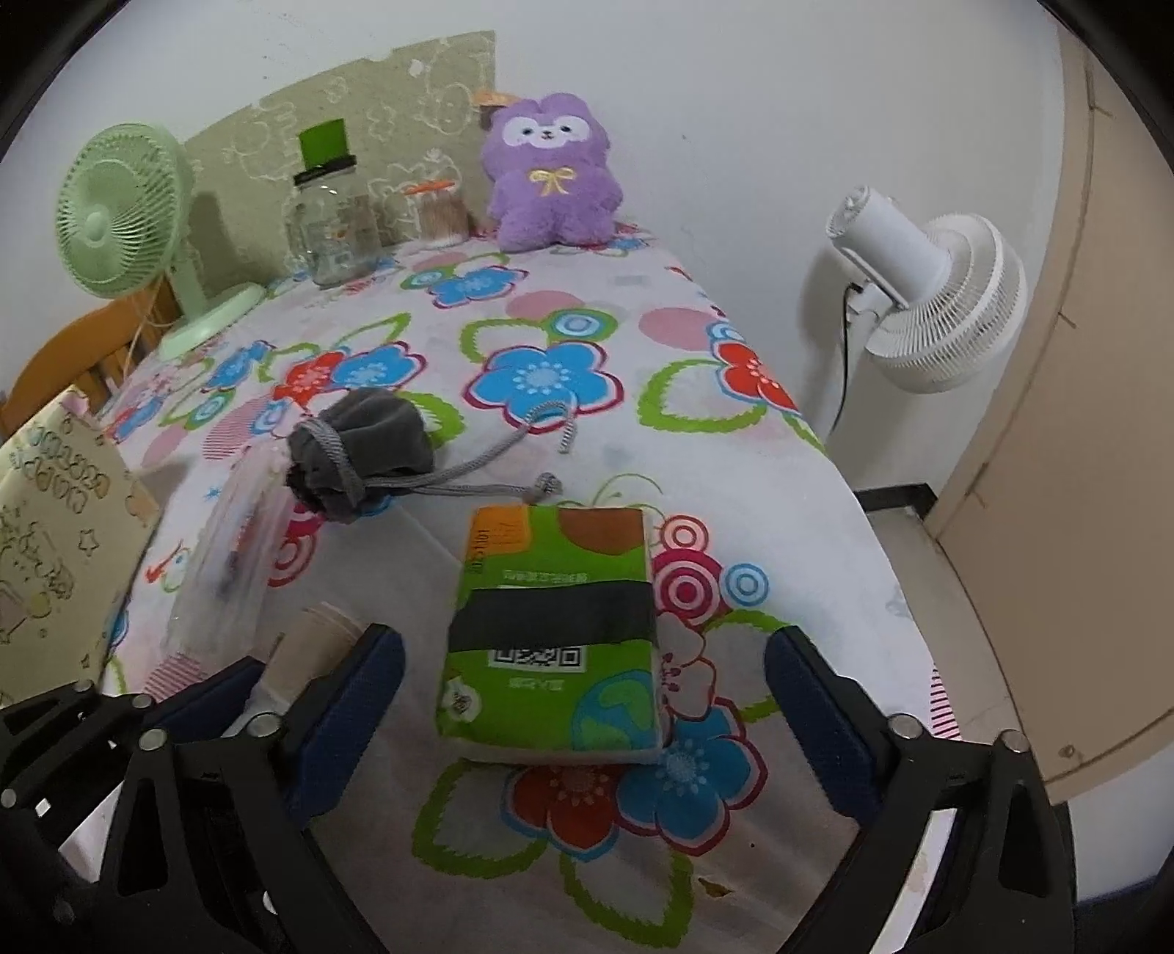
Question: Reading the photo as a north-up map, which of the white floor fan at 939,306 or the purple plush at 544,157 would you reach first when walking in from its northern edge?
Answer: The purple plush.

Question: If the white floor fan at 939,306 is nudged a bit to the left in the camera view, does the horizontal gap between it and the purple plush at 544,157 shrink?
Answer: Yes.

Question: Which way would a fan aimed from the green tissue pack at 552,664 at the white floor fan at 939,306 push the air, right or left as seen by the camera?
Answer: Right.

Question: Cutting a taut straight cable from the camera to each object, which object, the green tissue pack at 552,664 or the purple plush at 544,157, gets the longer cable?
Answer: The purple plush.

